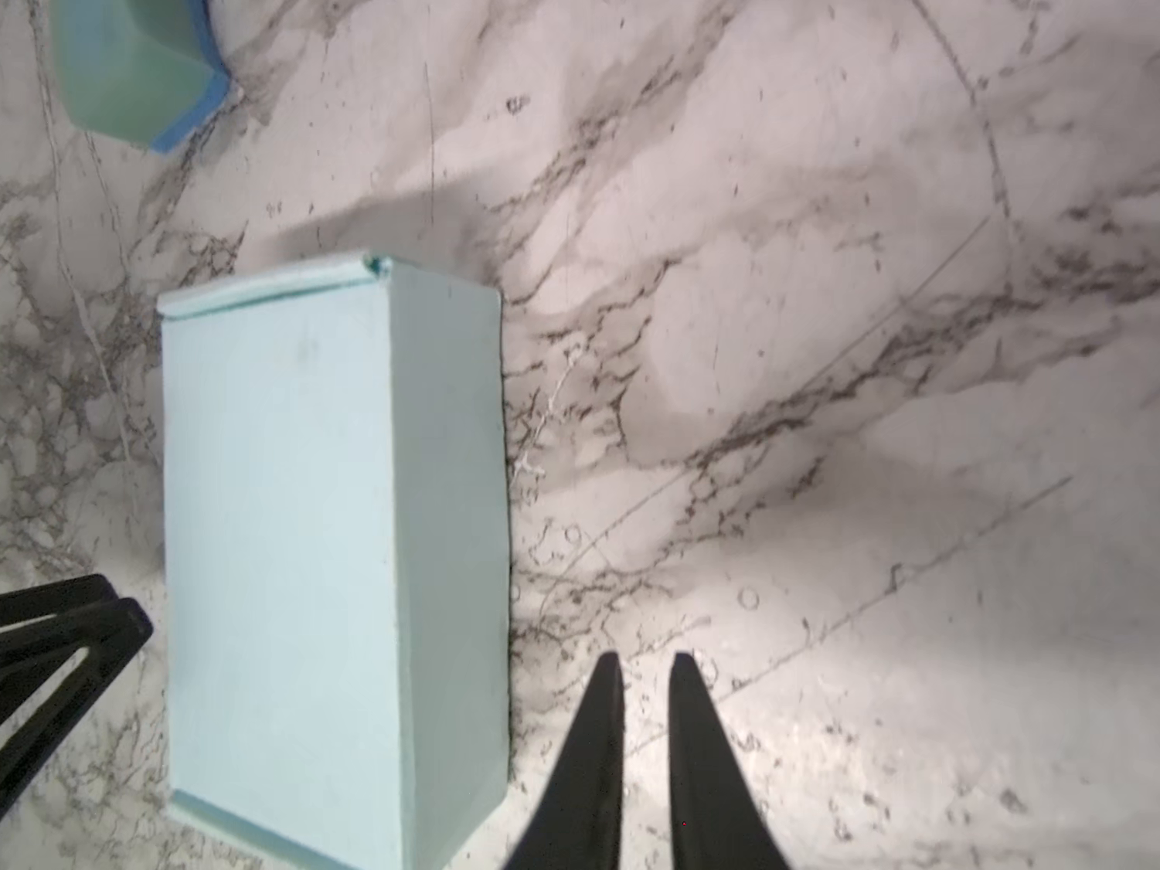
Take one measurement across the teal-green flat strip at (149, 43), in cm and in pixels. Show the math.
Real size ~ 6.6 cm
Endpoints: (52, 52), (215, 38)
Size in the image = sqrt((215 - 52)**2 + (52 - 38)**2) = 164 px
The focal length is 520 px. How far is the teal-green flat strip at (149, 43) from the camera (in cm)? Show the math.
Distance = focal length * real size / size in the image = 520 * 6.6 / 164 = 20.9 cm
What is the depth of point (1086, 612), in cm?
10.7
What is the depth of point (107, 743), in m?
0.261
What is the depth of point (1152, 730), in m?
0.103
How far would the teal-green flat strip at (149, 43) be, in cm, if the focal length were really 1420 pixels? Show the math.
Distance = focal length * real size / size in the image = 1420 * 6.6 / 164 = 57.1 cm
